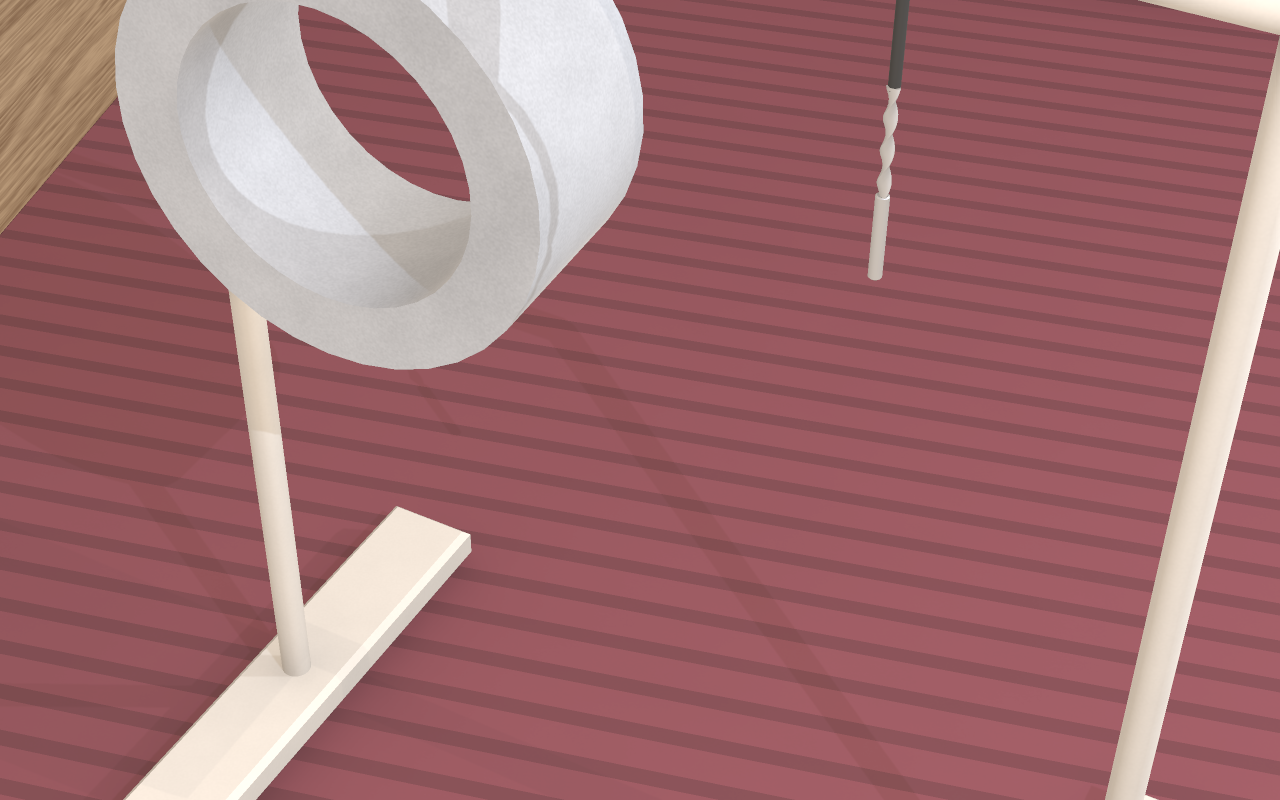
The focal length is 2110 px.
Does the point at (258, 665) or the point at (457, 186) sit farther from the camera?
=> The farther one is the point at (457, 186).
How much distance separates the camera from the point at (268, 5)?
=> 489 mm or so.
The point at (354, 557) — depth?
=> I'd say 707 mm.
